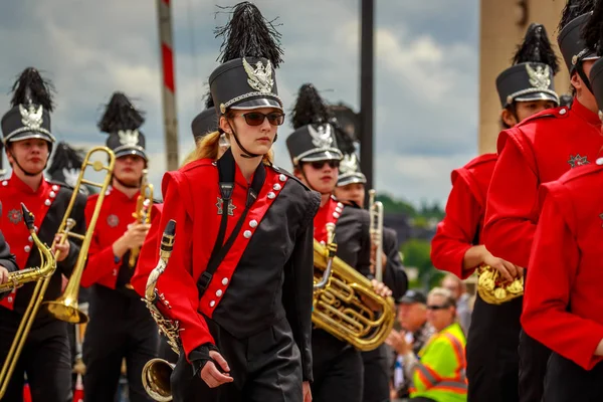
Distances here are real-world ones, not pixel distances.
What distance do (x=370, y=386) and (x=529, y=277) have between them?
938cm

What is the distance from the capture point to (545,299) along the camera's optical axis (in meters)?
8.27

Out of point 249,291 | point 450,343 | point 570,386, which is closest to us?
point 570,386

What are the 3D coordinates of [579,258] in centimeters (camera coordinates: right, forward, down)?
(99, 832, 21)

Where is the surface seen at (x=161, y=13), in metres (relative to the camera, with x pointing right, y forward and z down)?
(-1.34, 22.36, -1.79)

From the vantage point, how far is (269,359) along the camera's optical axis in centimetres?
1066

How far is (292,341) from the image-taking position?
11.0 meters

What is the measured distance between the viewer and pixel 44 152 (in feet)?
53.6

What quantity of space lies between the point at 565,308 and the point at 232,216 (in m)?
2.86

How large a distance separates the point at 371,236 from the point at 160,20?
564 cm

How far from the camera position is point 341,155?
1717 centimetres

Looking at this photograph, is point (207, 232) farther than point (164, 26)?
No

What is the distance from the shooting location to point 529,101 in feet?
44.5

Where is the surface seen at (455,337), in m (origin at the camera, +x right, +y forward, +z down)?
(1.29, 19.55, 1.14)

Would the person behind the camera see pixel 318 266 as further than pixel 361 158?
No

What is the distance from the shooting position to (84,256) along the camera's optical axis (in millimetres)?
16109

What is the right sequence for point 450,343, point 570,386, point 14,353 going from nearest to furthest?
point 570,386 < point 14,353 < point 450,343

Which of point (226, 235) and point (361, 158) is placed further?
point (361, 158)

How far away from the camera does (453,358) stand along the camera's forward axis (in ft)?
62.1

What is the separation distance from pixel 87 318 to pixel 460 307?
13.6m

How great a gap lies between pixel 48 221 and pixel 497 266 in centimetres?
472

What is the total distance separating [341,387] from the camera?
608 inches

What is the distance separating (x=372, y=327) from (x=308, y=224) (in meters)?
5.56
